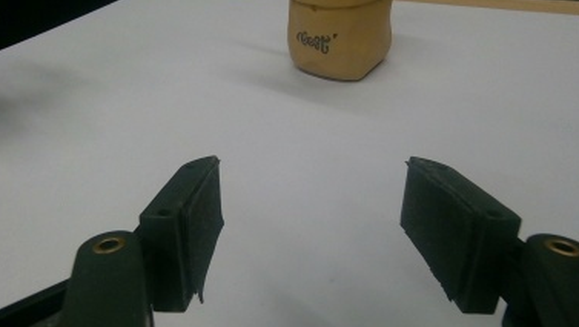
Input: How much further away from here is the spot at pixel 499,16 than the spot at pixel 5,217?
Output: 10.8 cm
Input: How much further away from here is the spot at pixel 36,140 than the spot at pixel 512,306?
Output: 20.5 cm
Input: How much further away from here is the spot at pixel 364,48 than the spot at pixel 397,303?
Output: 10.9 cm
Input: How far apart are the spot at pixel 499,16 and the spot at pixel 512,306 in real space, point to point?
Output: 33.8 cm
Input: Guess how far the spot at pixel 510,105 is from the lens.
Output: 22.1 cm
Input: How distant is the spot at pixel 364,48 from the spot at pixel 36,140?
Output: 27.4 cm
